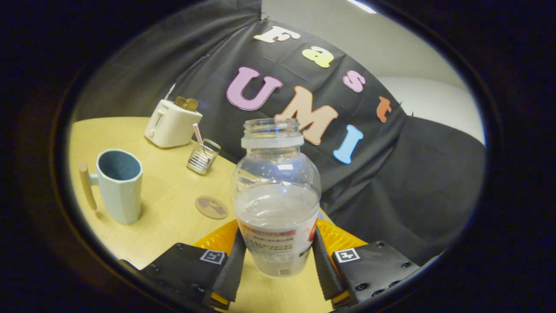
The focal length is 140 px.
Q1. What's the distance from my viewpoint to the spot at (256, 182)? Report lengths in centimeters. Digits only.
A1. 8.7

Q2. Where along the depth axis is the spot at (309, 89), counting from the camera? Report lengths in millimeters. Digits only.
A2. 775

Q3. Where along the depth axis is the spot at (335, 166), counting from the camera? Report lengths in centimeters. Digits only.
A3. 89.7

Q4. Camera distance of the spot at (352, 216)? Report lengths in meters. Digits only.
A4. 0.903

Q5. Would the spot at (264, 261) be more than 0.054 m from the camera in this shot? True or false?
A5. true

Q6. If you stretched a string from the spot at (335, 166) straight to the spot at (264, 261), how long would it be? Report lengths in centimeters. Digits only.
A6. 88.6

